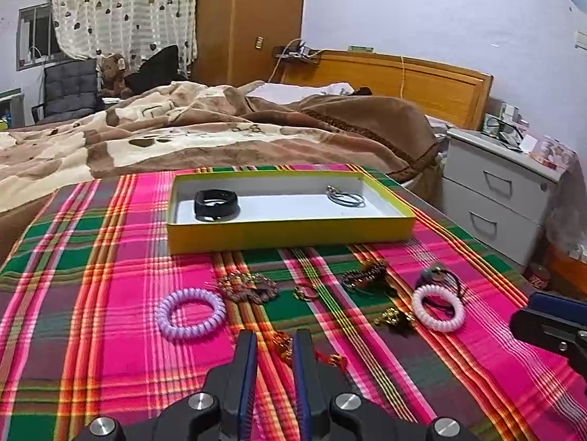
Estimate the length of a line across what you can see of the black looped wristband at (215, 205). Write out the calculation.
True span ~ 5.3 cm
Opposite edges: (194, 205), (238, 205)
Apparent span = 238 - 194 = 44 px
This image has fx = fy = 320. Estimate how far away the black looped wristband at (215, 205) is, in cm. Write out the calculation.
Depth = focal length * true span / apparent span = 320 * 5.3 / 44 = 38.5 cm
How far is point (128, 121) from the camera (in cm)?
114.6
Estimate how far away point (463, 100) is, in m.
1.116
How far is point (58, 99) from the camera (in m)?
1.842
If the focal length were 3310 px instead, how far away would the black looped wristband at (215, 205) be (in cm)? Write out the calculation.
Depth = focal length * true span / apparent span = 3310 * 5.3 / 44 = 398.7 cm
